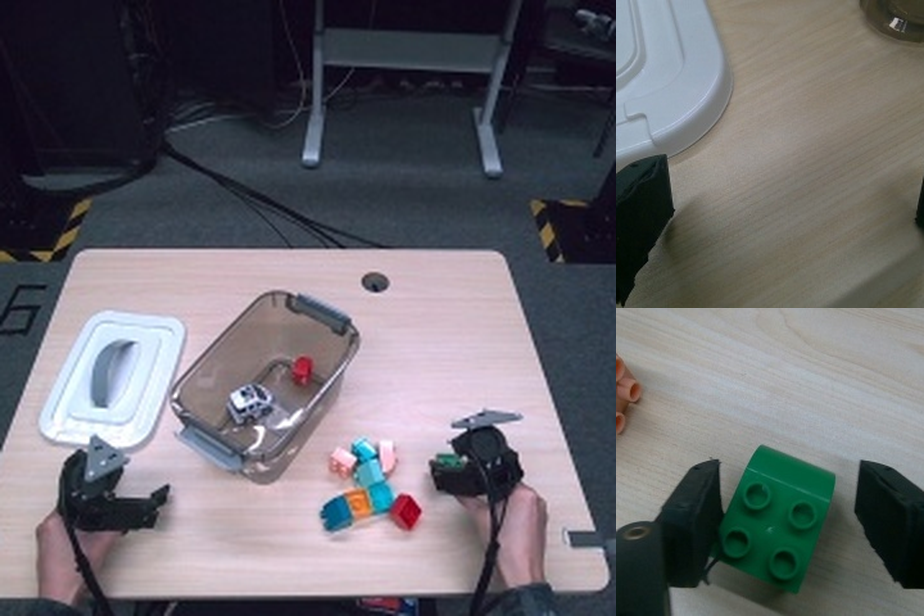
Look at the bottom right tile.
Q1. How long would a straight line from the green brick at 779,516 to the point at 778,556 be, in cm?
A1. 1.1 centimeters

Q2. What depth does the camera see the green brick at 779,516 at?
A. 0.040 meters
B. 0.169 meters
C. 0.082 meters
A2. C

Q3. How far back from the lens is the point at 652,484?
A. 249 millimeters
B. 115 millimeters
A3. B

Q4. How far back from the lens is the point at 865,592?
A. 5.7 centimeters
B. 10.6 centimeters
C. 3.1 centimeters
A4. B

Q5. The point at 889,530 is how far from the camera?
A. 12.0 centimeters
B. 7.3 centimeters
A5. B

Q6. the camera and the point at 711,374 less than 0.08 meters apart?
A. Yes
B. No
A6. B

